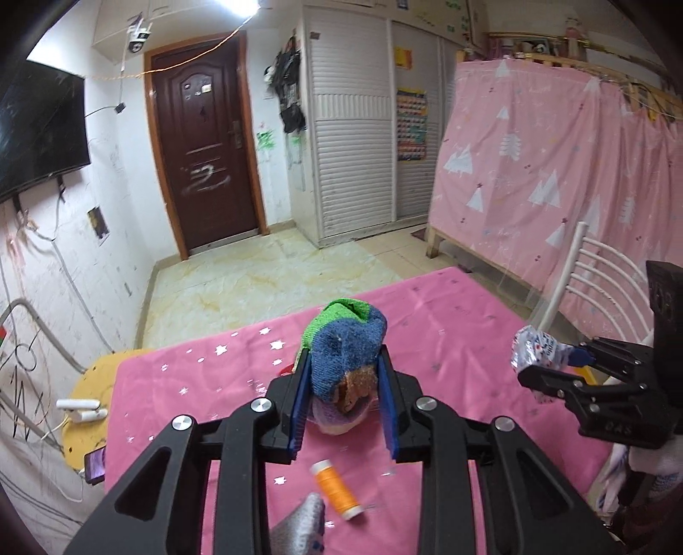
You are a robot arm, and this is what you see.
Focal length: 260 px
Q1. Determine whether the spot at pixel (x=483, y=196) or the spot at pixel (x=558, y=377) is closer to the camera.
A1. spot at pixel (x=558, y=377)

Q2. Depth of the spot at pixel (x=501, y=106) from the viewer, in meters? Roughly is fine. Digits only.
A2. 1.0

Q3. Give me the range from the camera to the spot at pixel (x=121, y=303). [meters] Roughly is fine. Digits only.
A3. 1.2

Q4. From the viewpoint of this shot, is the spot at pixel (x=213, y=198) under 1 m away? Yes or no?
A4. no

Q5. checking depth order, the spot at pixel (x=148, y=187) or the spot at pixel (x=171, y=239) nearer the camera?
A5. spot at pixel (x=148, y=187)

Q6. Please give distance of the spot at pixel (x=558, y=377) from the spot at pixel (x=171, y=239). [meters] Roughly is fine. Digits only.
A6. 2.6

